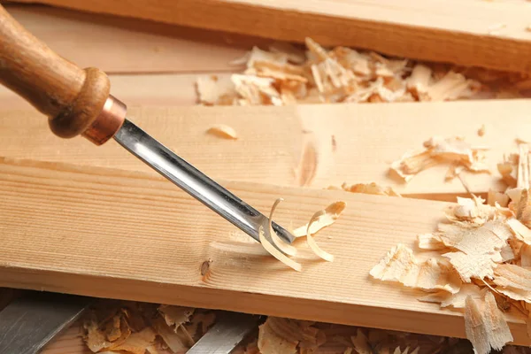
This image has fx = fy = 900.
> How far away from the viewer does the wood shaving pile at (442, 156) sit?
547 millimeters
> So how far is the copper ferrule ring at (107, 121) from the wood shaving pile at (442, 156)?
221 millimeters
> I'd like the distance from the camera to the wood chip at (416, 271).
474 millimeters
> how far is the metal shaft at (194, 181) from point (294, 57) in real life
219 millimeters
